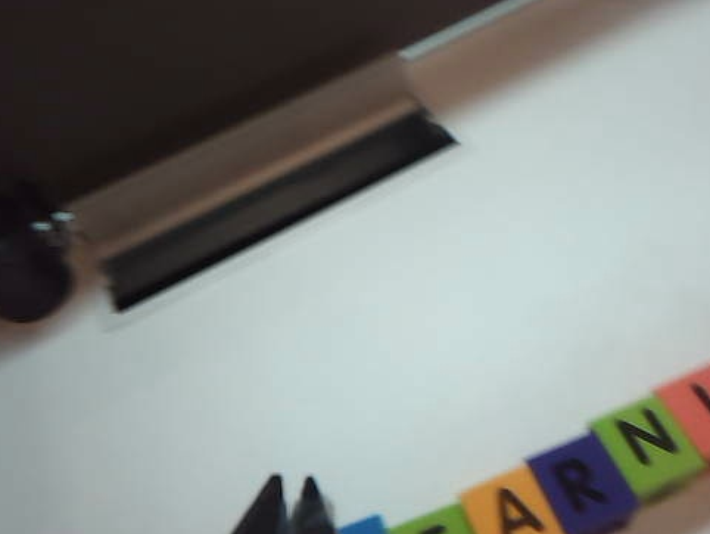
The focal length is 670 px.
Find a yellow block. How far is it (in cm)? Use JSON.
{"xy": [514, 524], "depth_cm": 40.8}
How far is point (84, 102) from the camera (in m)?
0.589
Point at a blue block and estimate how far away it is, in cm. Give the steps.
Location: (594, 502)
Edge pixels: (552, 505), (618, 469)
Size in the image = √((618 − 552)² + (505 − 469)²) = 75 px
True size ≈ 4.8 cm
Distance = focal length × true size ÷ size in the image = 670 × 4.8 ÷ 75 = 42.9 cm
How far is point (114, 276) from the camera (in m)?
0.642
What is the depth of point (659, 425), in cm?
43.1
